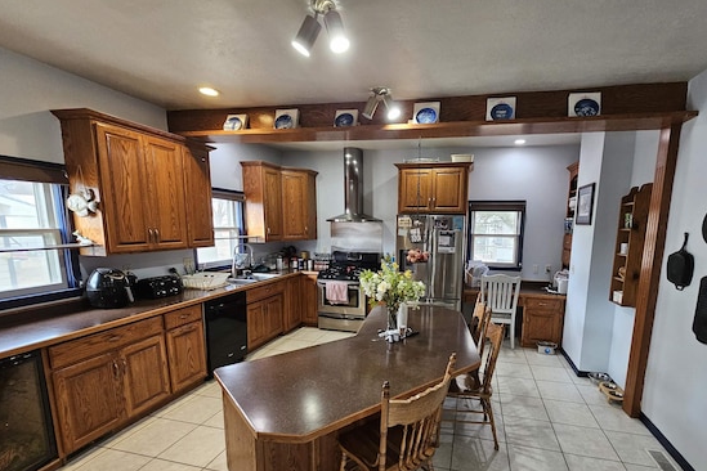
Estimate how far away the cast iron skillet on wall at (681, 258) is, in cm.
223.2
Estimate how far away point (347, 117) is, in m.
2.770
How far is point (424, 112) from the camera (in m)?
2.658
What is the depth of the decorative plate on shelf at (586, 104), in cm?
239.6
